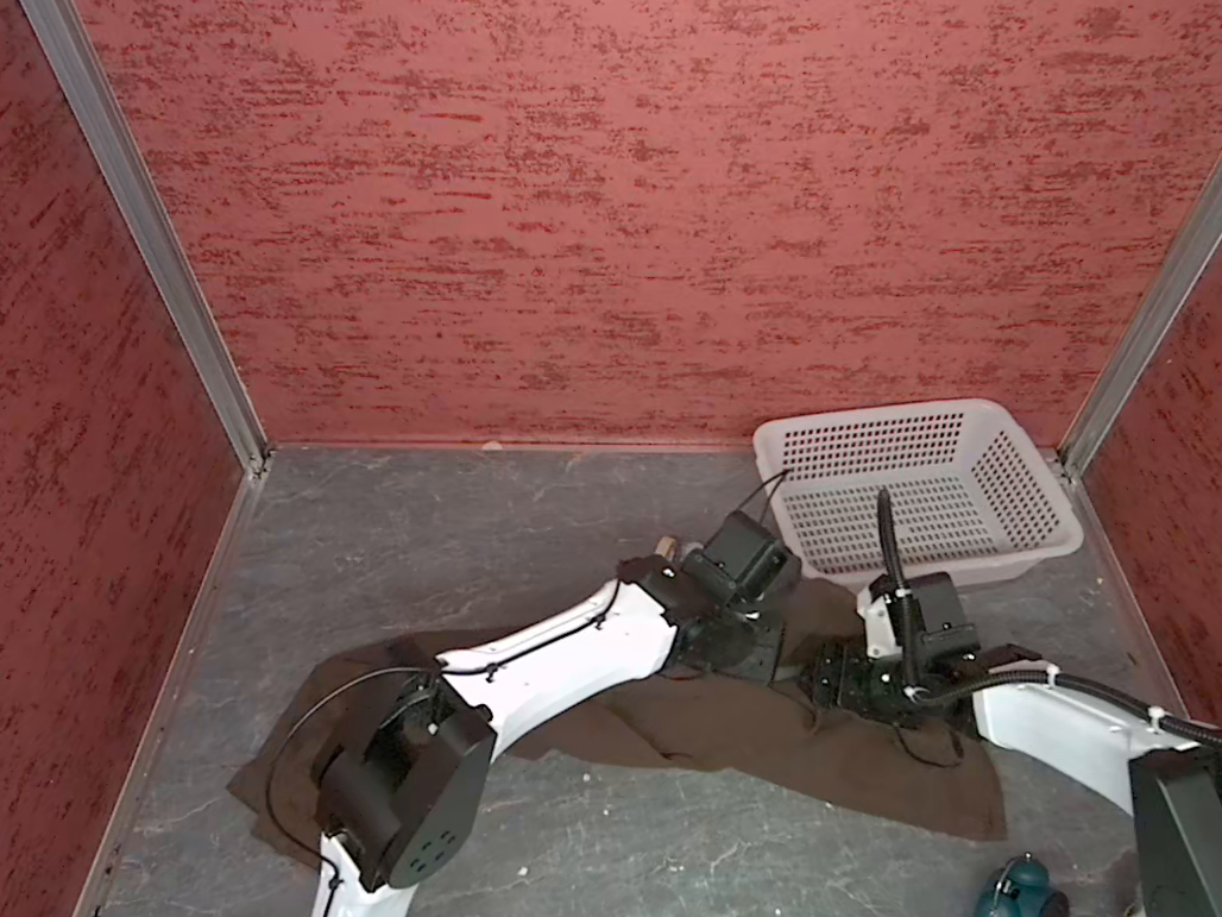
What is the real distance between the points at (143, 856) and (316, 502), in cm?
48.6
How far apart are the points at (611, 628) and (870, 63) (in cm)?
64.1
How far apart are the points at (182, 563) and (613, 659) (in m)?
0.736
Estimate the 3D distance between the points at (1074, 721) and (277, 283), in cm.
97.9
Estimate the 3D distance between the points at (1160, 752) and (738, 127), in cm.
71.0
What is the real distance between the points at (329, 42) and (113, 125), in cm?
25.5
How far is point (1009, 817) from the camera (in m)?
0.900
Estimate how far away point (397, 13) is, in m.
0.820
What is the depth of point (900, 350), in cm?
113.5
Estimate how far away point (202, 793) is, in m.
0.923
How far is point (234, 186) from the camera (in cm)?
96.6
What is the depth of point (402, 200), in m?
0.969
